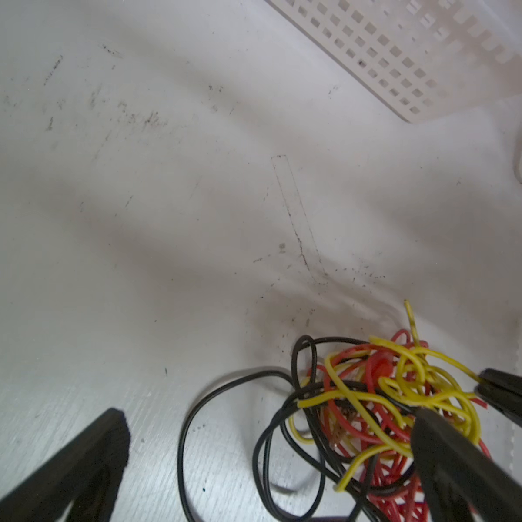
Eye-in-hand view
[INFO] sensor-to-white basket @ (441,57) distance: 17 cm
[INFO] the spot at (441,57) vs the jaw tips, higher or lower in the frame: higher
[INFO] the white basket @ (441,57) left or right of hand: right
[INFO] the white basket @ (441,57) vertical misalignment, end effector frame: up by 11 cm
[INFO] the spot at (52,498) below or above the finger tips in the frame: below
